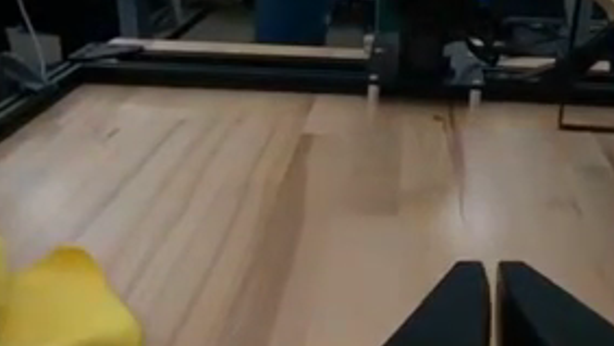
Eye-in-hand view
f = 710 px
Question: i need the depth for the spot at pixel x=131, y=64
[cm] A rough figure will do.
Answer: 80

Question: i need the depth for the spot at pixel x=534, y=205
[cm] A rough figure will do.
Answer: 52

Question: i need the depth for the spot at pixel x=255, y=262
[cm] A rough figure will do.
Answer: 45

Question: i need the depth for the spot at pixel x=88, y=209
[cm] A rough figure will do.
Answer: 51

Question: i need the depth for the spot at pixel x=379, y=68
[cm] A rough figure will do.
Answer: 75

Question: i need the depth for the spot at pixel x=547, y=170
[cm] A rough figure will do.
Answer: 57

